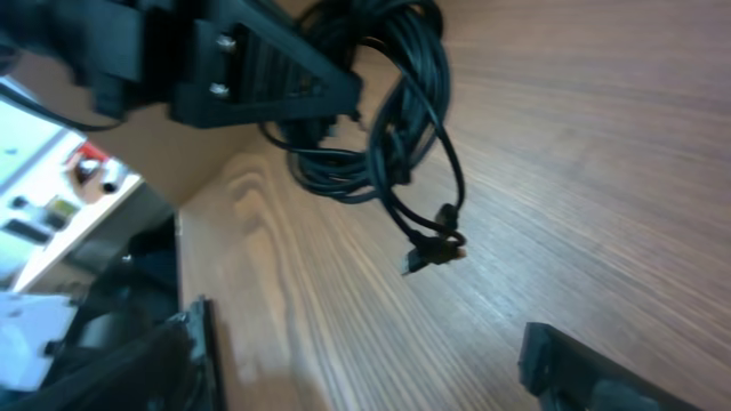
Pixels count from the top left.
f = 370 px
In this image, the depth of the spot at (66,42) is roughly 16 centimeters.
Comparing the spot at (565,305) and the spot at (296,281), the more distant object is the spot at (296,281).
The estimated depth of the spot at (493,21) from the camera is 56 centimeters.
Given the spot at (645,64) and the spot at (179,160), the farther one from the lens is the spot at (179,160).
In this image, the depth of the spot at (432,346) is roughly 30 centimeters.
